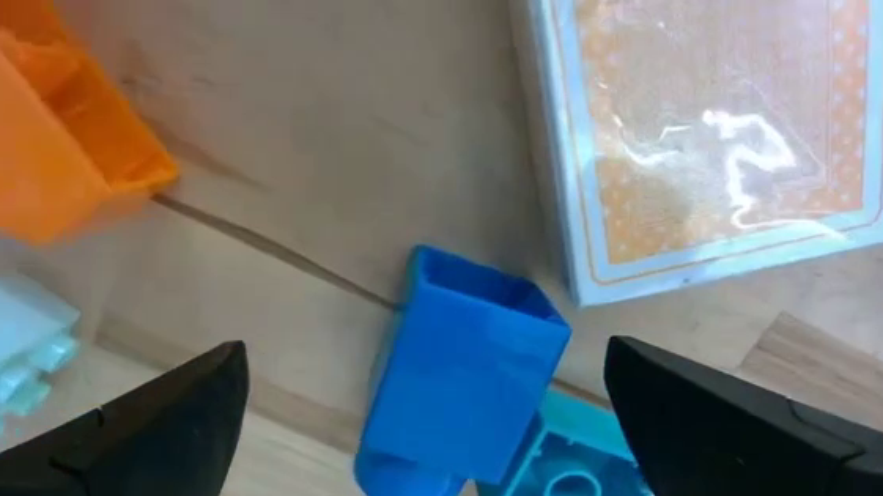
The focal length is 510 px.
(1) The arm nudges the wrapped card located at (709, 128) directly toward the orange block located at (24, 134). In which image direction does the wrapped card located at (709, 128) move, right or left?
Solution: left
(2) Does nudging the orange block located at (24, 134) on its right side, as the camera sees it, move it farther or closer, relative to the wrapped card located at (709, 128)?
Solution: farther
